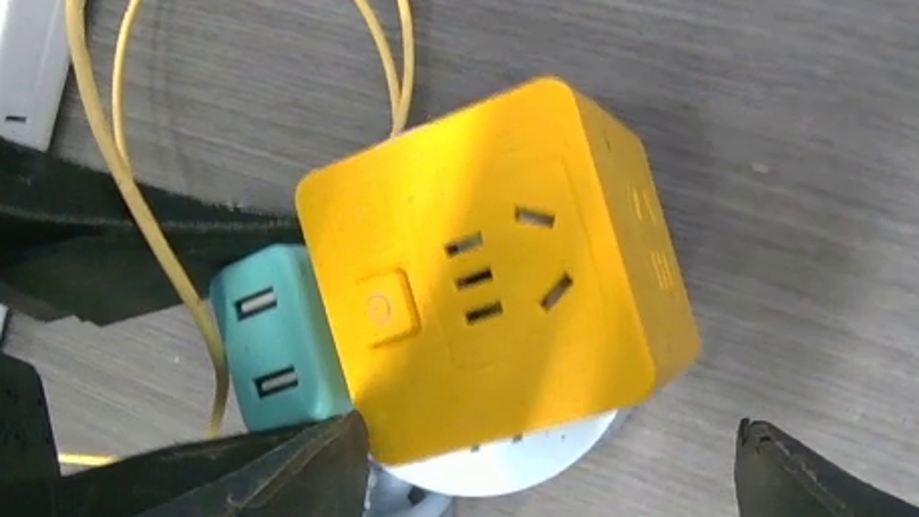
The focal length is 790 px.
Q1. How should I move, left or right, to get my gripper in line with the teal charger? Reply in plain English.
A1. Left!

Q2. How much farther forward along the tool axis is the yellow cube than the fingertips? Measure in centimeters. Round it. Reply in plain English.
A2. Still 2 centimetres.

Q3. Verify: TCP axis passes within 1 centimetre of the yellow cube.
A3. No

Q4. Camera-to-teal charger range? Measure in centimeters. Round it. Reply in plain English.
A4. That's 17 centimetres.

